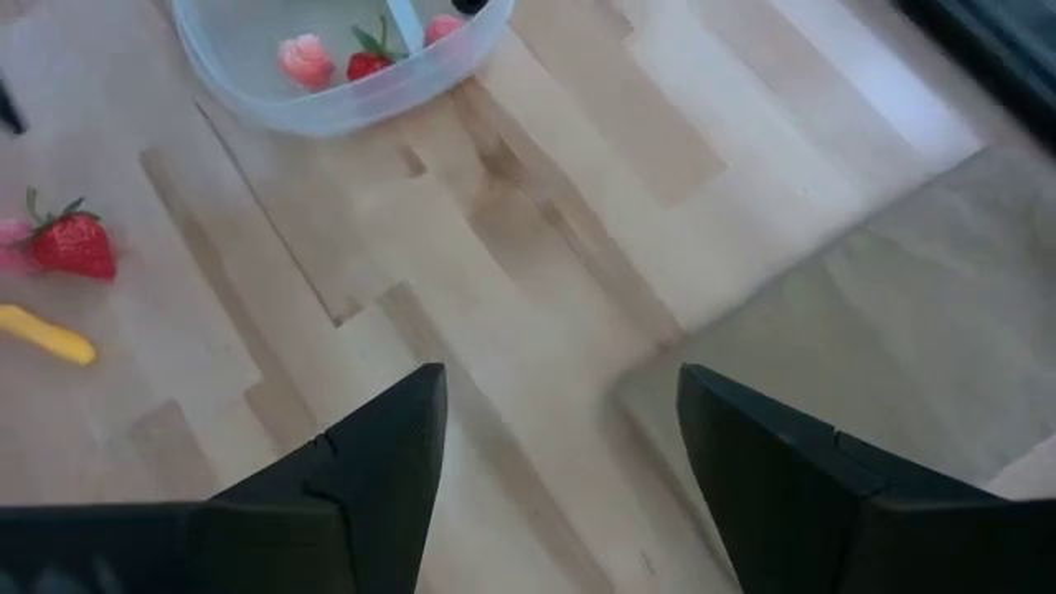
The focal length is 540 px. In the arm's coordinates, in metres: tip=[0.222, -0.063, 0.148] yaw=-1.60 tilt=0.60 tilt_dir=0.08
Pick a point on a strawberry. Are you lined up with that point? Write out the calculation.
Strawberry: pixel (68, 245)
Where the gripper would land, going straight down: (570, 411)
Error right in the picture ≈ -0.252 m
Error up in the picture ≈ 0.079 m
Picture right, in the arm's axes = (cos(yaw), sin(yaw)) = (cos(-1.60), sin(-1.60)) = (-0.029, -1.000)
Picture up, in the arm's axes = (-sin(yaw), cos(yaw)) = (1.000, -0.029)
Move = error right * picture right + error up * picture up = -0.252 * (-0.029, -1.000) + 0.079 * (1.000, -0.029) = (0.086, 0.250) m
Goal = tip + move = (0.222, -0.063) + (0.086, 0.250) = (0.308, 0.187) m
Length of the move = sqrt(0.086^2 + 0.250^2) = 0.264 m
Lined up (within 0.02 m)? 0.264 >= 0.02, so no
